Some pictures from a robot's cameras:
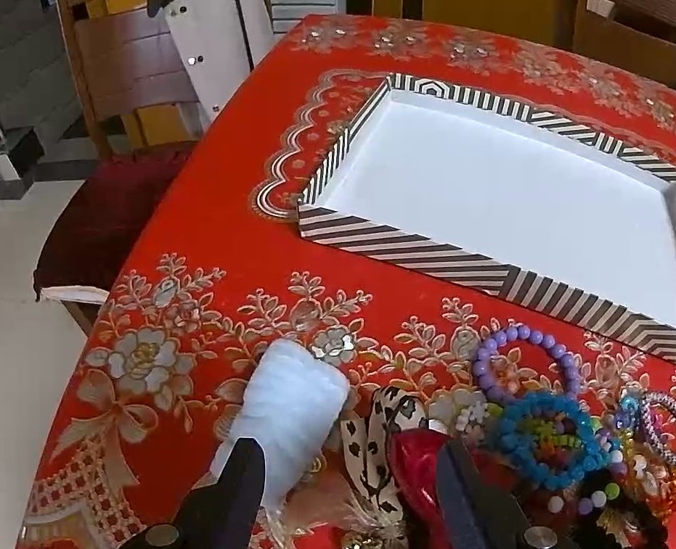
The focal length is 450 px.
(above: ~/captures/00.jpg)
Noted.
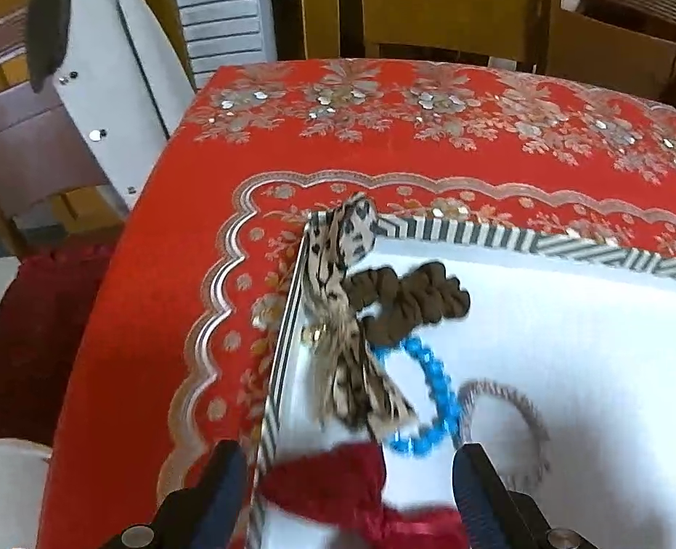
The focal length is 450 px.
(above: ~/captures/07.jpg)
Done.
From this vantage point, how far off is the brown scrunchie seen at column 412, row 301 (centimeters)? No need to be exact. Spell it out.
twenty-six centimetres

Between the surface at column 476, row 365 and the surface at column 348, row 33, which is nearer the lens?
the surface at column 476, row 365

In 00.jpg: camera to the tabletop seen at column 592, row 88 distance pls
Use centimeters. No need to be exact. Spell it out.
fifty-four centimetres

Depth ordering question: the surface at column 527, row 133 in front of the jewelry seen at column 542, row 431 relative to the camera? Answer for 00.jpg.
no

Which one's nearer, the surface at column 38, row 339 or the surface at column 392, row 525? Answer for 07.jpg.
the surface at column 392, row 525

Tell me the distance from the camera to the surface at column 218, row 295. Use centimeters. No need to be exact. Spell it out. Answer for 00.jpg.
thirty centimetres

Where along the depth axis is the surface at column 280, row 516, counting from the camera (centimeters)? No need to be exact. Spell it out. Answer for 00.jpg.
twenty-one centimetres

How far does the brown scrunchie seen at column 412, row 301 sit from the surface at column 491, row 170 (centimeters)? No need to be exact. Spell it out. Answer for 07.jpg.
eighteen centimetres

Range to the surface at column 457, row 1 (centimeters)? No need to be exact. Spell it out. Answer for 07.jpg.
seventy-seven centimetres

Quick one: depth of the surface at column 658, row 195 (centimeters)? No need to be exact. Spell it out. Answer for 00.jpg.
thirty-eight centimetres

